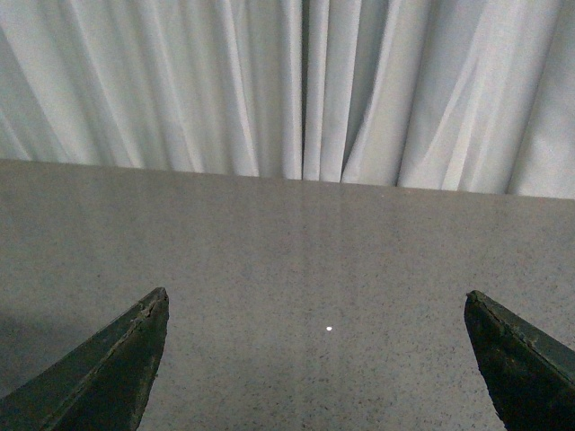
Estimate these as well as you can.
Of the pair pixel 205,154 and pixel 138,250, the one farther out is pixel 205,154.
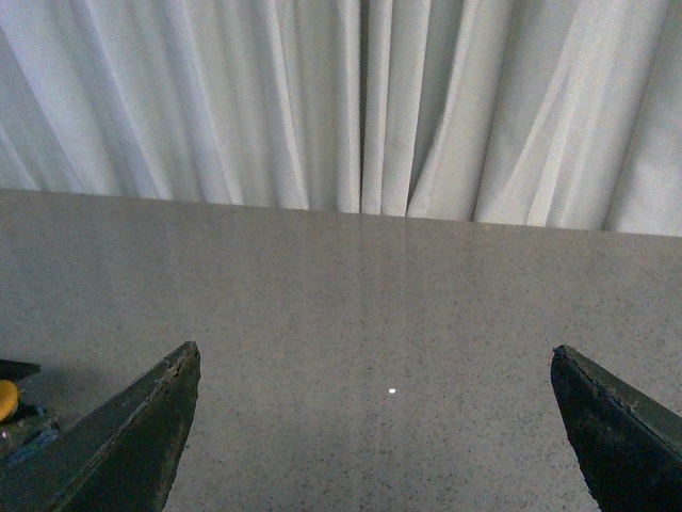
Of the pair pixel 466,165 and pixel 318,348, the one farther out is pixel 466,165.
